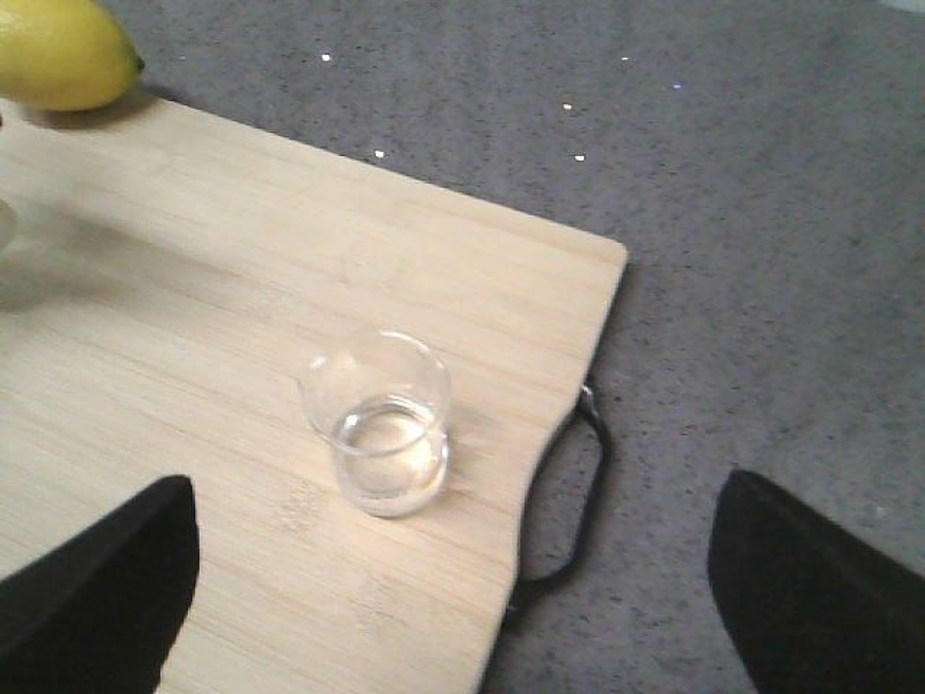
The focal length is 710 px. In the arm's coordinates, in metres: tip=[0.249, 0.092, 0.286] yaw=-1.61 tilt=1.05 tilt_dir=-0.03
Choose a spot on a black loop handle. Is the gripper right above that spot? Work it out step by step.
Black loop handle: pixel (528, 589)
Where the gripper would land: below the image
Error right in the image ≈ 0.018 m
Error up in the image ≈ 0.044 m
Image right, in the arm's axes = (cos(yaw), sin(yaw)) = (cos(-1.61), sin(-1.61)) = (-0.039, -0.999)
Image up, in the arm's axes = (-sin(yaw), cos(yaw)) = (0.999, -0.039)
Move = error right * image right + error up * image up = 0.018 * (-0.039, -0.999) + 0.044 * (0.999, -0.039) = (0.043, -0.020) m
New position = tip + move = (0.249, 0.092) + (0.043, -0.020) = (0.292, 0.072) m
Length of the move = sqrt(0.043^2 + (-0.020)^2) = 0.047 m
Lined up (within 0.02 m)? 0.047 >= 0.02, so no
